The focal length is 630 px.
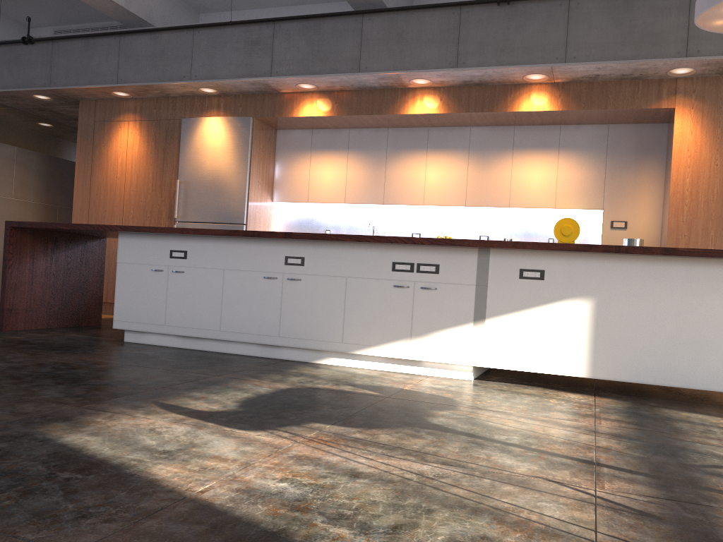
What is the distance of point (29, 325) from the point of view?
5682mm

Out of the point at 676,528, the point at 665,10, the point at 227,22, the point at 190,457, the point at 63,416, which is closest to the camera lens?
the point at 676,528

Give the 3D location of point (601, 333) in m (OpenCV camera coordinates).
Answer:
(1.37, 0.31, 4.01)

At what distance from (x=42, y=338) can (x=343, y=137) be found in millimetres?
3956

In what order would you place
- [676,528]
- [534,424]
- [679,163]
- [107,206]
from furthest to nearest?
1. [107,206]
2. [679,163]
3. [534,424]
4. [676,528]

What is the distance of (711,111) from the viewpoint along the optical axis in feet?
18.8

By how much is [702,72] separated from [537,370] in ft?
11.3

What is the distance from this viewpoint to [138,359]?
4293 mm

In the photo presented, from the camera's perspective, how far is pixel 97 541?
1448 millimetres

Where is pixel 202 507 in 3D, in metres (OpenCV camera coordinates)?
(-0.50, 0.61, 1.70)

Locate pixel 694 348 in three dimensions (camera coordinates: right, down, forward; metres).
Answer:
(1.88, 0.39, 3.84)

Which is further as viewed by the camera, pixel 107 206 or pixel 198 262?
pixel 107 206

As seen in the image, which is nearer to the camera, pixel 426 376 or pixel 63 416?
pixel 63 416

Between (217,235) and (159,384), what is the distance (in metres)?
1.64

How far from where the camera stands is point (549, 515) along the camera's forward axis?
5.92 ft

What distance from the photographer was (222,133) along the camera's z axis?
7279 millimetres

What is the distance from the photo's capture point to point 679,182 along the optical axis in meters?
5.80

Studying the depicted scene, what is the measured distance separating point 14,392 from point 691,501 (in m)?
2.94

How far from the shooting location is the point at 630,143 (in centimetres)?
646

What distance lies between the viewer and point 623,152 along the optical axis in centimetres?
648

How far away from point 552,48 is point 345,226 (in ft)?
10.4

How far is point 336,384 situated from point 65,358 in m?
1.85

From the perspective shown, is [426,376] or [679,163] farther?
[679,163]
